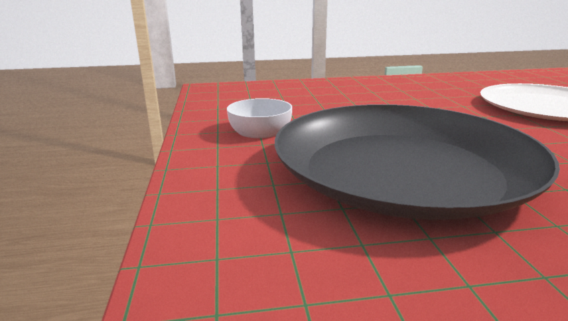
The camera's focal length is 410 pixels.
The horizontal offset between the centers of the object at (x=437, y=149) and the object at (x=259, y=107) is 16 centimeters.
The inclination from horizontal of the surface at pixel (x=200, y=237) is 0°.
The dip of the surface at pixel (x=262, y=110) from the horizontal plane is 74°.
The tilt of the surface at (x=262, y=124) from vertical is 6°.
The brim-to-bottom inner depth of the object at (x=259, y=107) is 2 centimeters.
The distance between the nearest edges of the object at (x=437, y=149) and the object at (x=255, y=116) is 2 centimeters.
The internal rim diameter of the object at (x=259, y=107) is 7 centimeters.
